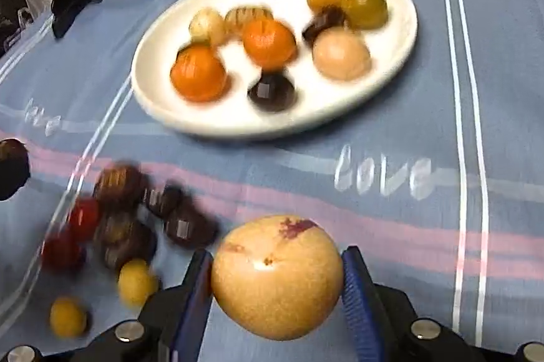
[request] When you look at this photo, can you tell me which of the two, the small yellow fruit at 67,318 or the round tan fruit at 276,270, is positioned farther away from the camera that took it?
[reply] The small yellow fruit.
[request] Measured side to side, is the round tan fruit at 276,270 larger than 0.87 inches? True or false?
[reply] True.
